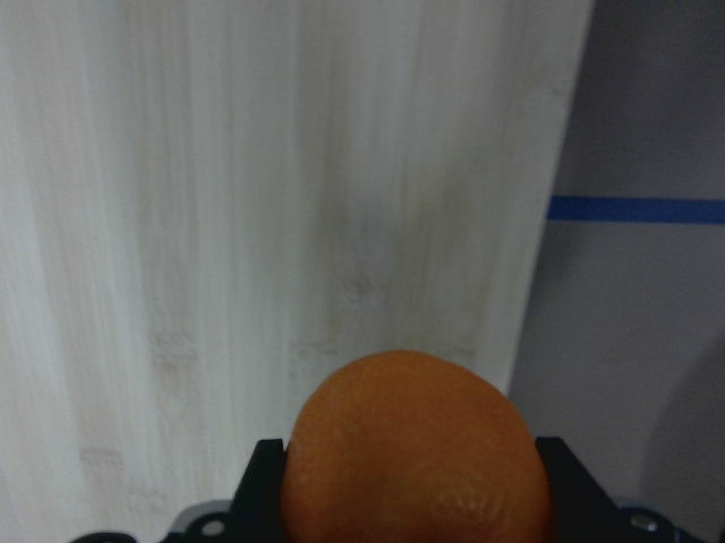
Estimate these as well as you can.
Find out if the surface at 321,188 is farther than 3.4 inches from the camera
Write 1 for yes and 0 for no.
1
If I'm looking through this camera, how far away is the surface at 499,334? A rough figure will do. Write numbers in words.
nine inches
What distance separates the surface at 155,181 from the camera? A rough figure will do. Write numbers in words.
seven inches
Depth to the surface at 36,308, please. A rough figure will do. Write numbers in words.
eight inches
What's the straight distance from the surface at 415,277 over to the surface at 499,334? A rough figure will do. Write numbers in words.
two inches
the camera and the surface at 442,164 less than 5 inches apart? Write 1 for yes and 0 for no.
0
